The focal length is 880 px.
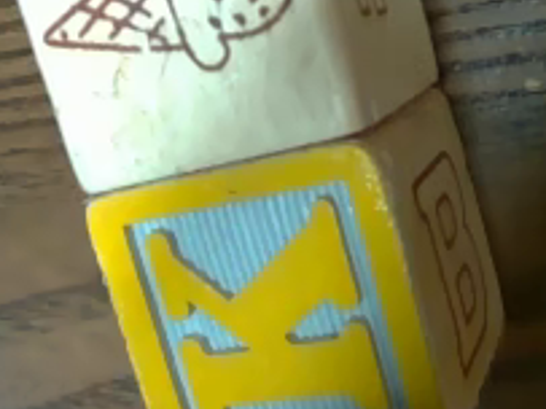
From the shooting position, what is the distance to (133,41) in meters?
0.077

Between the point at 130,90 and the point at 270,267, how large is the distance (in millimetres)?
20

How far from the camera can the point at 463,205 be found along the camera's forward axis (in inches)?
3.71

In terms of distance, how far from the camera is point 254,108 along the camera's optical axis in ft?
0.245

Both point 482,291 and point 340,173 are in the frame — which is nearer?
point 340,173

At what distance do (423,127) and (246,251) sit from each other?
23mm

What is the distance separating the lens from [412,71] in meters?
0.088

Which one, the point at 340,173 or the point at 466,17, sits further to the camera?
the point at 466,17

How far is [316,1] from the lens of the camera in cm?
7.1

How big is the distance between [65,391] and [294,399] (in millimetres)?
63

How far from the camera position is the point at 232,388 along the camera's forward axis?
8.2 cm

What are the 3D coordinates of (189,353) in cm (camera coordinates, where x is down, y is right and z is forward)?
(1.4, -0.8, 8.2)

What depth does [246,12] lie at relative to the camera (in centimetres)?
7.3

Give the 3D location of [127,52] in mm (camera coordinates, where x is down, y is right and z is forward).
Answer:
(-14, -13, 78)

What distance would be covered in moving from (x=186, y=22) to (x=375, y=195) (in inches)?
0.86

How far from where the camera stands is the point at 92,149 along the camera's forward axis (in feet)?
0.267

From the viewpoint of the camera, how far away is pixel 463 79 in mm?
98

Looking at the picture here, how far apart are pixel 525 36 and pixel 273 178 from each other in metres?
0.037

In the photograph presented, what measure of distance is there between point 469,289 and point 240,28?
0.120 ft

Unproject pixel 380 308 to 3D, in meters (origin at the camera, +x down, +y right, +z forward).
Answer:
(0.009, 0.009, 0.075)
